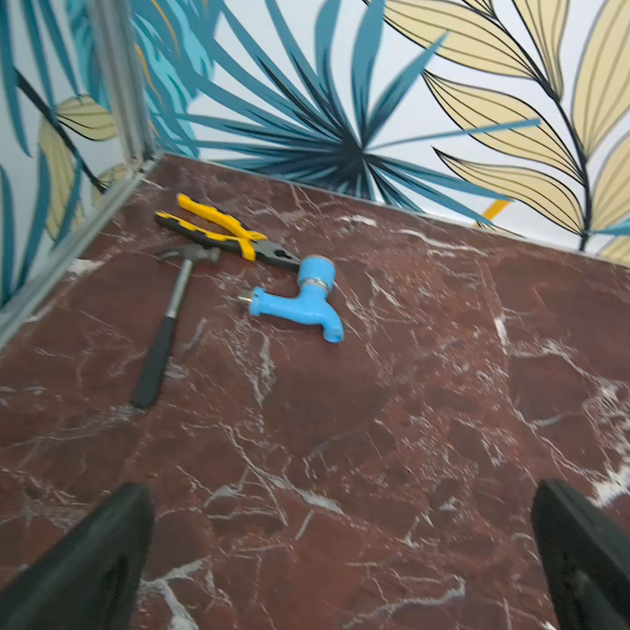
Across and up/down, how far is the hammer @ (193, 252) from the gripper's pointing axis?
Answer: To center the hammer @ (193, 252) on the tool axis, the gripper moves 15.9 cm to the left and 9.2 cm down.
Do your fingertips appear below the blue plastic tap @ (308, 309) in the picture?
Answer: Yes.
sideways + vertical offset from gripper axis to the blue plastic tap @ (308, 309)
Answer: To center the blue plastic tap @ (308, 309) on the tool axis, the gripper moves 3.3 cm to the left and 12.6 cm down.
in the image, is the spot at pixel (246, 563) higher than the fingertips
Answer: No.
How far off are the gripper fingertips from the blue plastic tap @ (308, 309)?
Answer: The blue plastic tap @ (308, 309) is located 30.7 cm from the end effector's fingertips.
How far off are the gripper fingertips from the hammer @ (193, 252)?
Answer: The hammer @ (193, 252) is located 37.9 cm from the end effector's fingertips.
